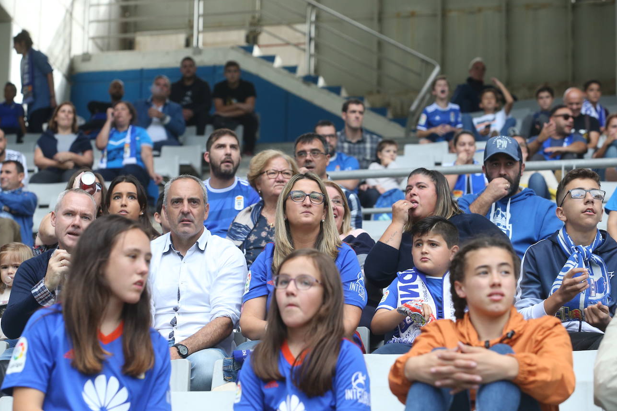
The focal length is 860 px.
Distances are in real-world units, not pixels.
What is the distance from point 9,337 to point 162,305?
2.07ft

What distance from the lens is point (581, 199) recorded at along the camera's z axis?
3.67m

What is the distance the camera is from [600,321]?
326cm

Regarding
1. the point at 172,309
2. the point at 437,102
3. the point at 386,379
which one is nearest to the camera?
the point at 386,379

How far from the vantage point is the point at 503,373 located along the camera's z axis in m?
2.33

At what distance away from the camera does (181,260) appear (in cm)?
377

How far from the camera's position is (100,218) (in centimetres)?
249

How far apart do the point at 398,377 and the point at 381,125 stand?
832cm

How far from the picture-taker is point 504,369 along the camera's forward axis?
233 centimetres

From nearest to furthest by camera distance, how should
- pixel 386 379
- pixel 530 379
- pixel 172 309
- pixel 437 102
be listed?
1. pixel 530 379
2. pixel 386 379
3. pixel 172 309
4. pixel 437 102

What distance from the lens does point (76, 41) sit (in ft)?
38.8

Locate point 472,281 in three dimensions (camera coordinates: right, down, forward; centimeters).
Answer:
(49, 23, 255)

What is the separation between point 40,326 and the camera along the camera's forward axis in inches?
92.8

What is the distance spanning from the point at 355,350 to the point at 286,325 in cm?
23

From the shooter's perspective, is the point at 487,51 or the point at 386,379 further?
the point at 487,51

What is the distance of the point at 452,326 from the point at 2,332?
2.25m

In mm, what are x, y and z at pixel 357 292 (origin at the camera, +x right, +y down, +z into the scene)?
(187, 334, 3281)

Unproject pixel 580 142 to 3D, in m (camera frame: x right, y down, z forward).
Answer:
(2.24, -0.52, 7.07)

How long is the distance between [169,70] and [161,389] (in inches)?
368

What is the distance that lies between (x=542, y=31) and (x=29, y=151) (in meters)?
6.83

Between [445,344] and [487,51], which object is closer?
[445,344]

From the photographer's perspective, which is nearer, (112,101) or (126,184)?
(126,184)

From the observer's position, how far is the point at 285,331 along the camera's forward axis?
104 inches
